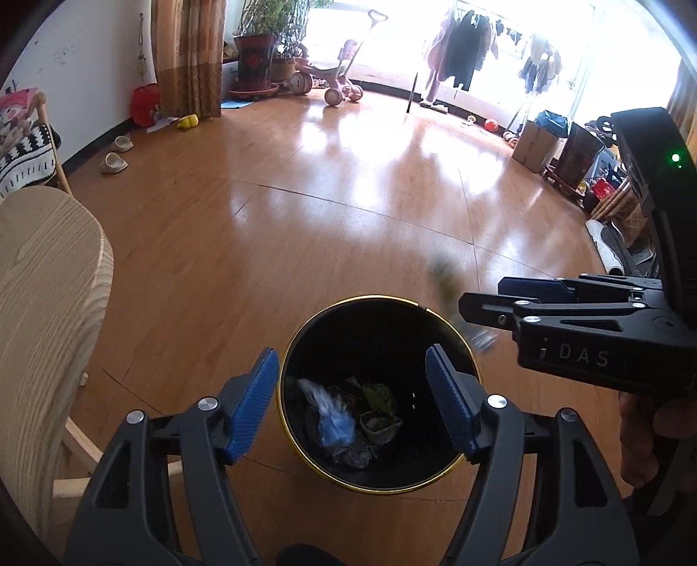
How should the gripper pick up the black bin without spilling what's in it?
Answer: Grip the rim firmly and keep it upright
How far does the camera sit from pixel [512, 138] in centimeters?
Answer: Approximately 201.2 cm
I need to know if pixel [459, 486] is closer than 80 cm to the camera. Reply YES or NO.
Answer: YES
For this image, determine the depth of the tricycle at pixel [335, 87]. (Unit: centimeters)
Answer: Approximately 168.6 cm
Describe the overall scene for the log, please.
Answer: A bright room with a shiny wood-look floor, seen from above a round black bin holding some rubbish. Gripper jaws frame the bottom of the view, and a second gripper marked DAS is held by a hand on the right. Potted plants, a child's ride-on and hanging laundry are near the windows at the back.
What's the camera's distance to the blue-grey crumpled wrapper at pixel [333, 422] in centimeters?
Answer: Approximately 40.6 cm
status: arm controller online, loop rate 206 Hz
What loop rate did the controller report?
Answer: 206 Hz
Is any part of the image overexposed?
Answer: Yes, the windows at the back
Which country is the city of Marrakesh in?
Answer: Morocco
